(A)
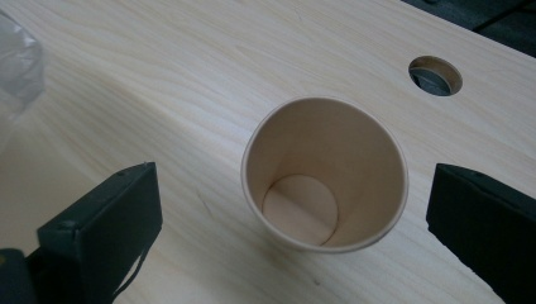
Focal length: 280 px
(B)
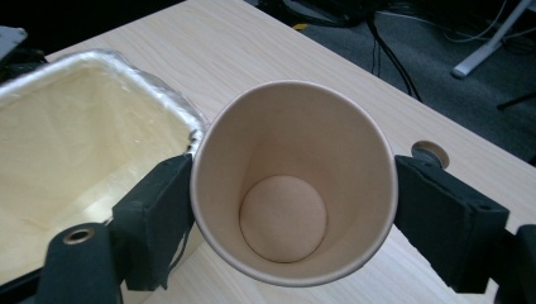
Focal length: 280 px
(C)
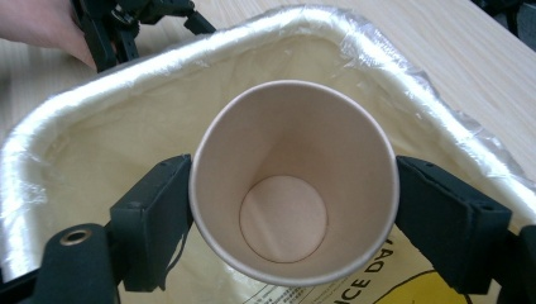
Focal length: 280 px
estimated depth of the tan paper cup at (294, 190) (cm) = 16.9
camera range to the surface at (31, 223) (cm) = 8.6
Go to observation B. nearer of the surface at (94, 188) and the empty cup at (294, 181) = empty cup at (294, 181)
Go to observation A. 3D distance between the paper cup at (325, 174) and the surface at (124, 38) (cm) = 23.1
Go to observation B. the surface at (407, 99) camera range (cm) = 42.7
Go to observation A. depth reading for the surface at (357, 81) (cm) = 24.9
